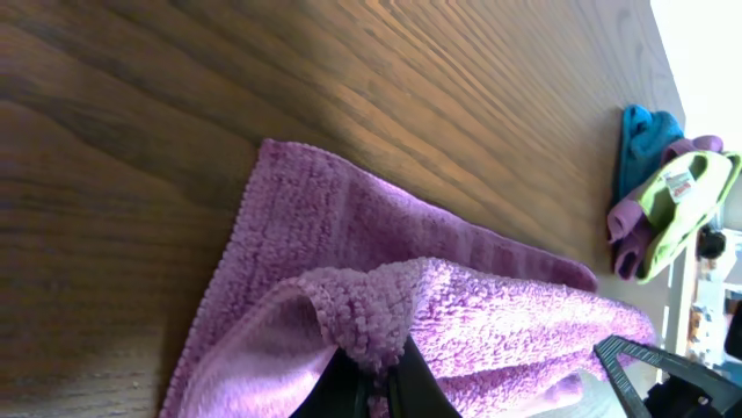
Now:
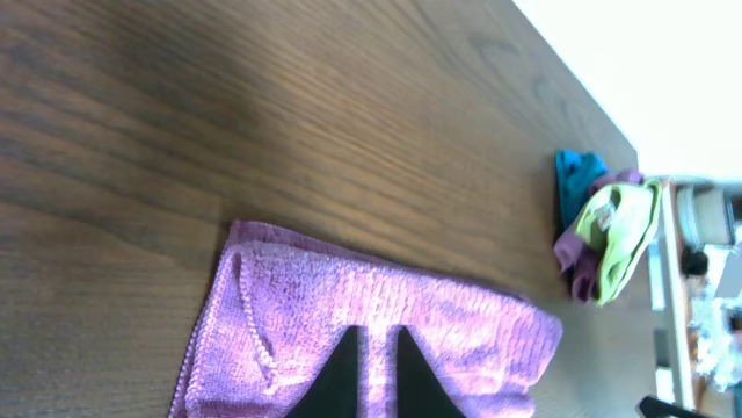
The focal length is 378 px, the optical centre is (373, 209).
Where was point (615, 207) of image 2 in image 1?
[694, 178]
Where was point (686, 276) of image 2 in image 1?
[698, 258]
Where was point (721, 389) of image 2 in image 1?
[709, 366]
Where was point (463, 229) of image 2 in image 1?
[532, 184]
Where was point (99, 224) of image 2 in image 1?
[41, 109]
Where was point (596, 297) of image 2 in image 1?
[641, 276]
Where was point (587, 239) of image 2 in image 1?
[647, 211]
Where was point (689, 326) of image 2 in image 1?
[693, 306]
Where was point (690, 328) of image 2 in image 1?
[694, 308]
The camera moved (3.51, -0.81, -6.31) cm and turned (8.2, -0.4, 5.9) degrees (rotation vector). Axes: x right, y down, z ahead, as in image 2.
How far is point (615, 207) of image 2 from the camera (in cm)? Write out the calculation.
Match in image 1: (694, 178)
Lens distortion: small
Corrected for the turn = (694, 178) rotated by (-8.2, 0.4, -5.9) degrees = (694, 199)
Shift in x = 694 - 615 = 79 px
Pixels from centre = 694 - 373 = 321 px
Depth = (focal length · move right - pixels from centre · move ahead) / shift = (378 · 3.51 - 321 · (-6.31)) / 79 = (1326.78 - (-2025.51)) / 79 = 3352.29 / 79 = 42.4 cm
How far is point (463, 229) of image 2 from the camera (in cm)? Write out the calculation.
Match in image 1: (532, 184)
Lens distortion: small
Corrected for the turn = (532, 184) rotated by (-8.2, 0.4, -5.9) degrees = (534, 222)
Shift in x = 534 - 463 = 71 px
Pixels from centre = 534 - 373 = 161 px
Depth = (focal length · move right - pixels from centre · move ahead) / shift = (378 · 3.51 - 161 · (-6.31)) / 71 = (1326.78 - (-1015.91)) / 71 = 2342.69 / 71 = 33.0 cm
